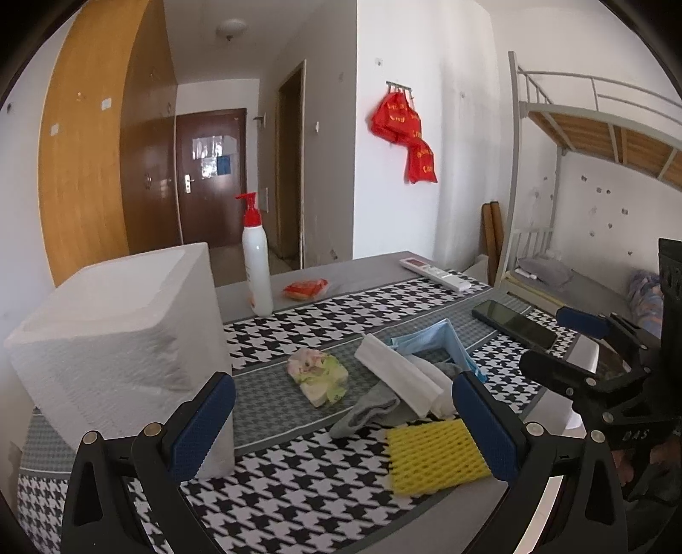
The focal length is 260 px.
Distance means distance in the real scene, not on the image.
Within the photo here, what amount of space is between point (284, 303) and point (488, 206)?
2.27m

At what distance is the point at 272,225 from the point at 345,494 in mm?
3155

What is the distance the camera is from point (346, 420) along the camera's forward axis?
21.1cm

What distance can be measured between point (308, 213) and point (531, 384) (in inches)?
78.78

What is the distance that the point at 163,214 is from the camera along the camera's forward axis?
6.619 ft

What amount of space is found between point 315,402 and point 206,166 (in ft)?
12.34

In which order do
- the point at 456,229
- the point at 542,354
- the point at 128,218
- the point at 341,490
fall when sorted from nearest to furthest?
the point at 542,354 → the point at 341,490 → the point at 128,218 → the point at 456,229

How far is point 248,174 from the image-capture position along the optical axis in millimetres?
3284

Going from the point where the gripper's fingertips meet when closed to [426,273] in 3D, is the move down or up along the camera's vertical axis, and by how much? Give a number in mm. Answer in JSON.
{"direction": "up", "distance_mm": 87}

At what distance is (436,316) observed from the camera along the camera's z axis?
1.404ft

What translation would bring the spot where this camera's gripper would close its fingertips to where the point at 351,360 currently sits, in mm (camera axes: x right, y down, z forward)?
(11, 47, 198)

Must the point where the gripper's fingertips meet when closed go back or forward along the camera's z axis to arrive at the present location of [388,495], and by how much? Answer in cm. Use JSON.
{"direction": "forward", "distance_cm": 3.7}

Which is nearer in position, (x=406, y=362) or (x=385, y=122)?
(x=406, y=362)

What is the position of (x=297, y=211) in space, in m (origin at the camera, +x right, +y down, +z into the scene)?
(-0.461, -0.869, 2.546)

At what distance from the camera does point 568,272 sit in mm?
1286

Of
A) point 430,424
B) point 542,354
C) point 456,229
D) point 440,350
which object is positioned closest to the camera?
point 542,354

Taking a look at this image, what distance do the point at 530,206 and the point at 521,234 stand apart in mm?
726

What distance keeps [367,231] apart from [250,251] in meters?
1.25

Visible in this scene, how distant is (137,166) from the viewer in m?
1.11

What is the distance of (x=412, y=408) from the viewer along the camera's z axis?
0.24m

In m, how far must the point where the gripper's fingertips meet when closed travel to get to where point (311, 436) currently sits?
0.14

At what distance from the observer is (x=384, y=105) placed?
3.842 ft

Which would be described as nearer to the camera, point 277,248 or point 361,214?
point 361,214

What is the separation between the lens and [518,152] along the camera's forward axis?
101.0 cm

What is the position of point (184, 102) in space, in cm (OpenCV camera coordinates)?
(-215.4, -264.2, 233.3)

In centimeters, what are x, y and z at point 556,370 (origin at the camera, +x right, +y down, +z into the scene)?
(12.0, 4.2, 10.7)
